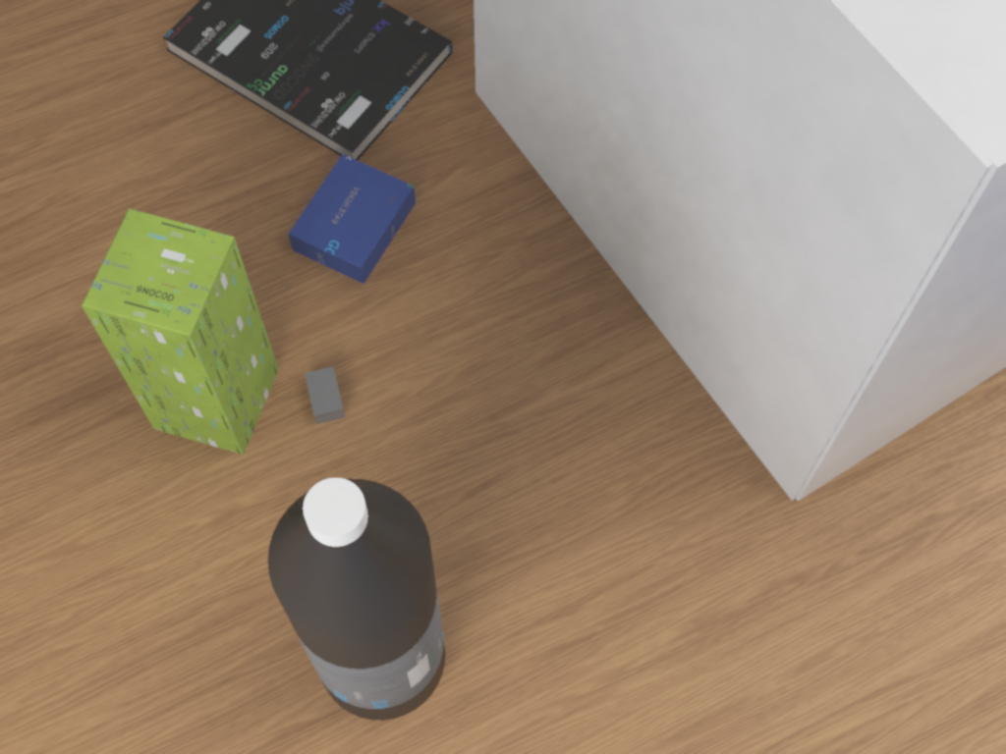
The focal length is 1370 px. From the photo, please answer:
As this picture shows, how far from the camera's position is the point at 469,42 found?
117.0 cm

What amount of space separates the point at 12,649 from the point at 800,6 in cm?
67.2

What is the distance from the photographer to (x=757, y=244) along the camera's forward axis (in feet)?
2.741

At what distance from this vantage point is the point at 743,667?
0.946 m

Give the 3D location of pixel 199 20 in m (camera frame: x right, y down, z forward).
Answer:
(-0.256, -0.302, 1.157)

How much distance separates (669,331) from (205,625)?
0.402 m

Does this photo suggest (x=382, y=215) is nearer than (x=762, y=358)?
No

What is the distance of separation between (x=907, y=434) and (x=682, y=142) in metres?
0.314

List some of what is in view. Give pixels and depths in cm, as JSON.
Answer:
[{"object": "block", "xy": [324, 395], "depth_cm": 101.3}, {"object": "box", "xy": [353, 218], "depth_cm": 106.4}]

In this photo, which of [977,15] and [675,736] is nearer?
[977,15]

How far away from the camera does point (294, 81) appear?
1.130 metres

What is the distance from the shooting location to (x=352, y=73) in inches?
44.66

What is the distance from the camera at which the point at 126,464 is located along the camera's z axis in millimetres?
1006

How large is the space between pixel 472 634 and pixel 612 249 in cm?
31.4

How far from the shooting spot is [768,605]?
0.965 m

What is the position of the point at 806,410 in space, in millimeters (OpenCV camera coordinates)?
(199, 22, 897)

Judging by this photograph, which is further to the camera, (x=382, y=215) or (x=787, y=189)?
(x=382, y=215)

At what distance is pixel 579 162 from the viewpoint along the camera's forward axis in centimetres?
102.4
